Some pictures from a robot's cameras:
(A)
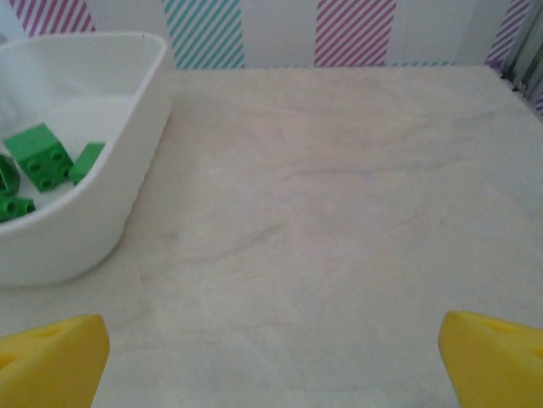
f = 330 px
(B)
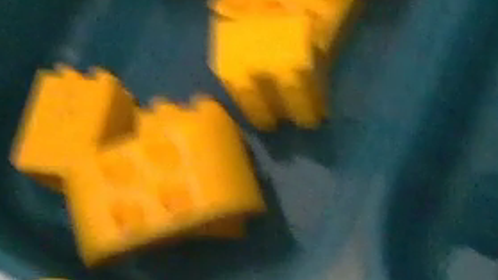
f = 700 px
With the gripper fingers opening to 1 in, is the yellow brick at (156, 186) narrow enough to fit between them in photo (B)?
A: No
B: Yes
A
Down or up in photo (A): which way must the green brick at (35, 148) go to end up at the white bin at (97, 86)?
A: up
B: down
A
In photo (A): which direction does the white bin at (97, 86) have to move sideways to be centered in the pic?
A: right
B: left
A
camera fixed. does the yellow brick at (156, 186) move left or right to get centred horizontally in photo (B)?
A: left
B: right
B
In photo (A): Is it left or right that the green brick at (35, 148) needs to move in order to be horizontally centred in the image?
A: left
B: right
B
